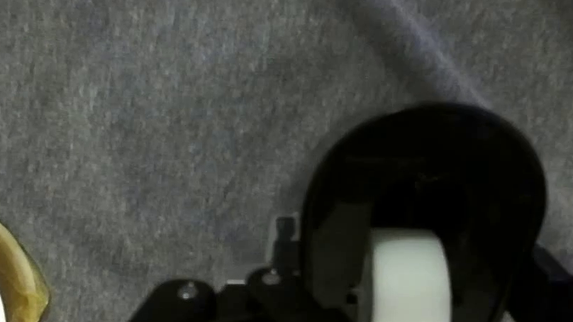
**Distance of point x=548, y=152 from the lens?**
about 20.5 cm

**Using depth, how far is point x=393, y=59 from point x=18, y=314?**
about 18.1 cm

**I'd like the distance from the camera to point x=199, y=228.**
about 21.8 cm

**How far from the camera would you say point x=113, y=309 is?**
about 22.4 cm

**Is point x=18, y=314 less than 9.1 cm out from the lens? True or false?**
false

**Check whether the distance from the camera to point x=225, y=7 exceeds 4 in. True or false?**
true

